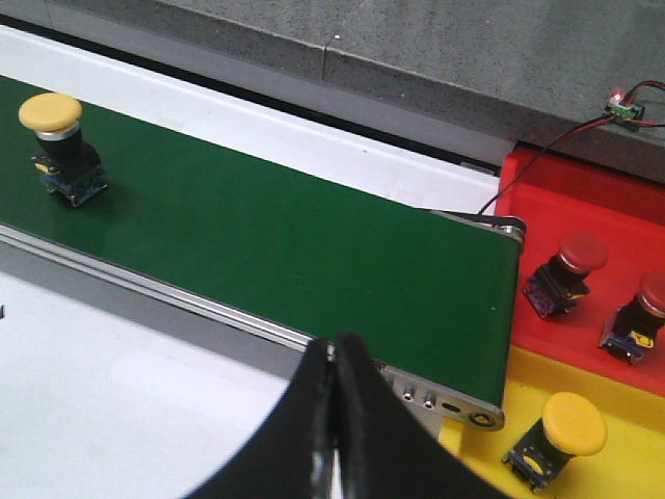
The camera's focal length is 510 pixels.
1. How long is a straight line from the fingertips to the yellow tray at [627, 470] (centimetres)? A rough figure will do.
~35 centimetres
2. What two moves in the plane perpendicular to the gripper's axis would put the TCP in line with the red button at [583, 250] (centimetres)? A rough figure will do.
19 centimetres right, 8 centimetres down
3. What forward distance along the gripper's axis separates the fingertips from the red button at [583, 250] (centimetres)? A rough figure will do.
~28 centimetres
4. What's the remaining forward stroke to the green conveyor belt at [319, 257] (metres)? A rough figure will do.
~0.25 metres
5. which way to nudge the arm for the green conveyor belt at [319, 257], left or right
left
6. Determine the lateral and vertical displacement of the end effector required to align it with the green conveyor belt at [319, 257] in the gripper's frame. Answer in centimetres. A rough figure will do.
1 centimetre left, 8 centimetres down
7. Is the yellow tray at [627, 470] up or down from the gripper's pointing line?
down
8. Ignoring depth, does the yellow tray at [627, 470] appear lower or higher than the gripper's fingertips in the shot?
lower
